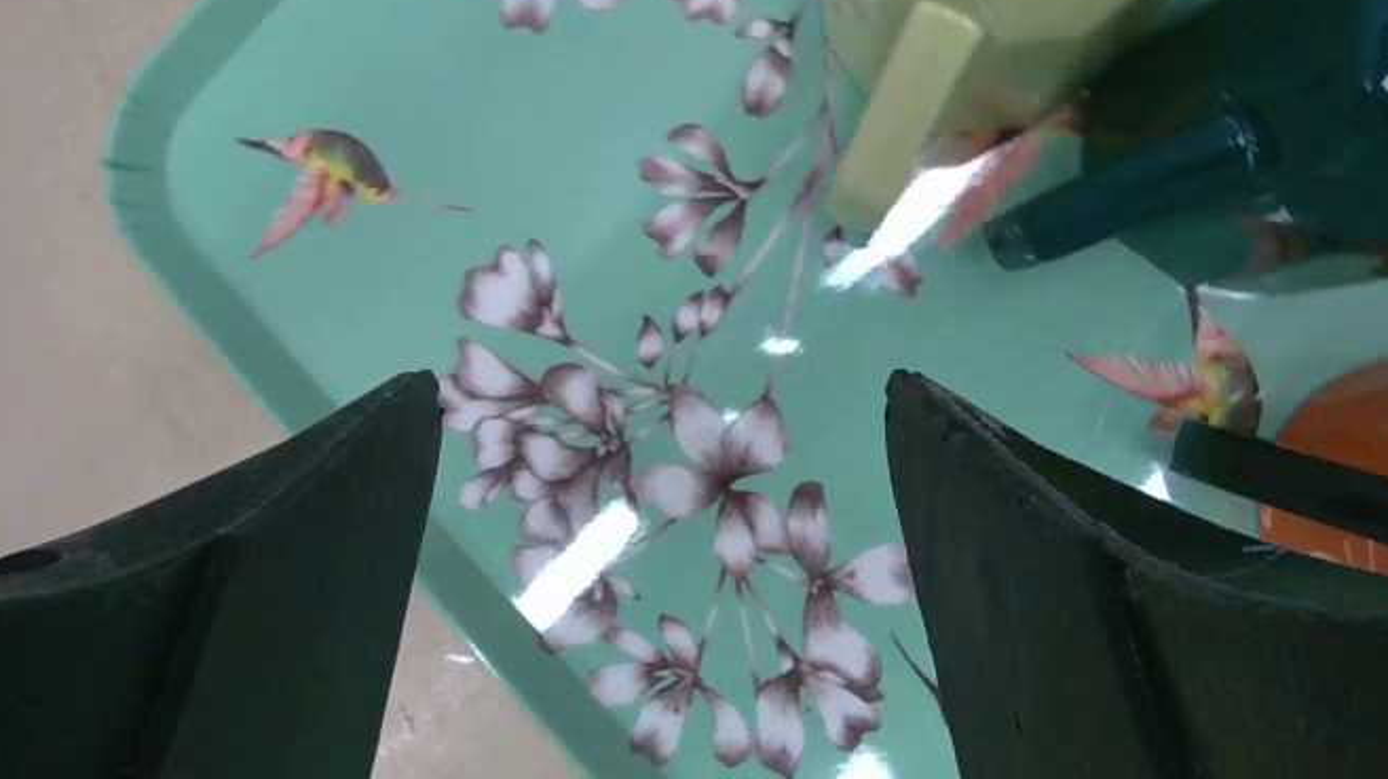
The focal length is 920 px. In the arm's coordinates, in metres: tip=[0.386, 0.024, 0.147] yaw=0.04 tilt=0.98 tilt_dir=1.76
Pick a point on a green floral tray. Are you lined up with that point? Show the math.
Green floral tray: at (391, 20)
Going straight down, the gripper lands at: (748, 437)
Gap right in the picture ≈ -0.111 m
Gap up in the picture ≈ 0.132 m
Picture right, in the arm's axes = (cos(yaw), sin(yaw)) = (cos(0.04), sin(0.04)) = (0.999, 0.040)
Picture up, in the arm's axes = (-sin(yaw), cos(yaw)) = (-0.040, 0.999)
Move = gap right × picture right + gap up × picture up = -0.111 × (0.999, 0.040) + 0.132 × (-0.040, 0.999) = (-0.116, 0.127) m
Target = tip + move = (0.386, 0.024) + (-0.116, 0.127) = (0.270, 0.151) m
Length of the move = √((-0.116)² + 0.127²) = 0.172 m
Lined up (within 0.02 m)? 0.172 ≥ 0.02, so no
